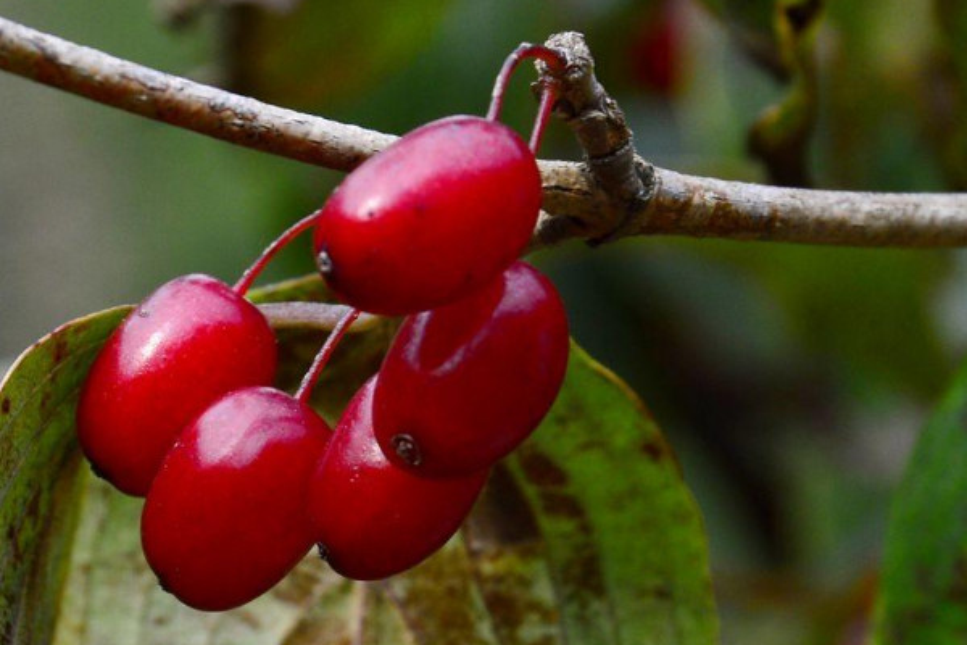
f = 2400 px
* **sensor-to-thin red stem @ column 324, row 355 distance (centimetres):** 15.2
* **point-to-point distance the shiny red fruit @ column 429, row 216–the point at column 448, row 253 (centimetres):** 0.2
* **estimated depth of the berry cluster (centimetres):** 13.6
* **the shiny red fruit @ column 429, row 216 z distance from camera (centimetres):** 12.9
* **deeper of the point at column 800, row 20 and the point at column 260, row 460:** point at column 800, row 20
